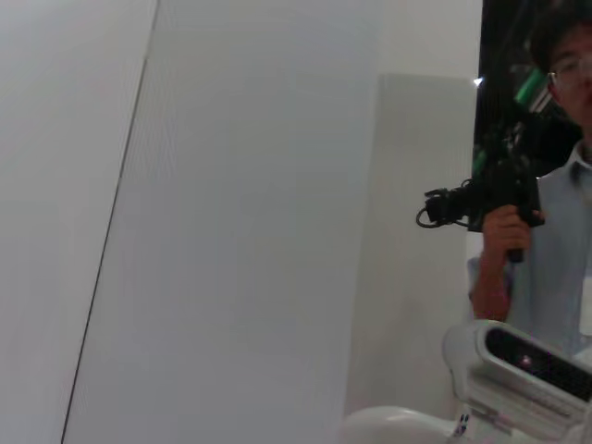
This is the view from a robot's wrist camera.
What distance is the spot at pixel (457, 252) from the camera at?
=> 1.77 m
What distance is the spot at pixel (170, 309) from the camera at?
=> 0.83 m
What distance is the spot at pixel (461, 273) from the camera at?
=> 1.75 m
What distance is the spot at pixel (574, 285) from the camera at?
=> 0.92 m
What distance is the spot at pixel (466, 73) from the camera at?
=> 1.95 m
What distance is the spot at pixel (280, 86) from the camera at?
=> 0.90 m
